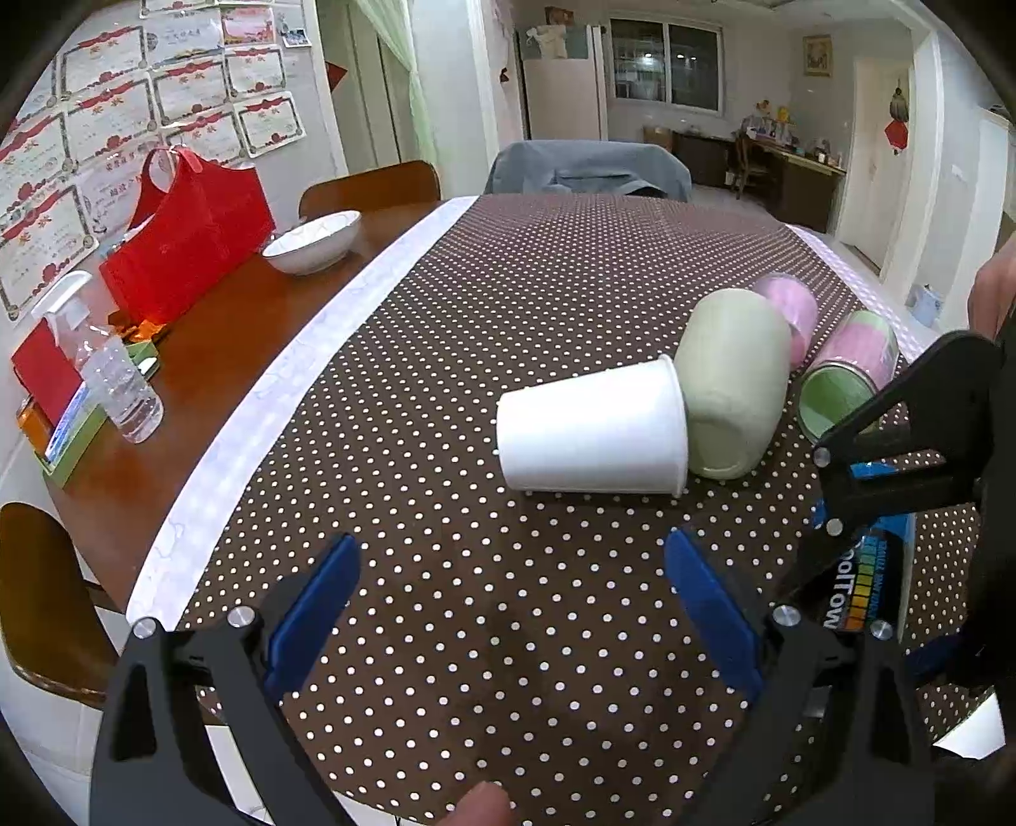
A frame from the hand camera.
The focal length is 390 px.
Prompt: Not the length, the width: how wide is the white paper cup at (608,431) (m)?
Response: Edge to edge, the white paper cup at (608,431) spans 0.056 m.

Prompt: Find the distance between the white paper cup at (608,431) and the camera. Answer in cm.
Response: The white paper cup at (608,431) sits 16.7 cm from the camera.

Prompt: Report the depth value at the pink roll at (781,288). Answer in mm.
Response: Along the camera's viewing axis, the pink roll at (781,288) is 247 mm out.

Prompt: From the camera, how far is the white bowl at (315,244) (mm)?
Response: The distance between the lens and the white bowl at (315,244) is 458 mm.

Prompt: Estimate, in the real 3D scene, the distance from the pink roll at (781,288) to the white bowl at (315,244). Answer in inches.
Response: The vector from the pink roll at (781,288) to the white bowl at (315,244) has a length of 21.8 in.

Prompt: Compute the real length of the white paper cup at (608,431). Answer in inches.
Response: Tip to tip, the white paper cup at (608,431) measures about 3.4 in.

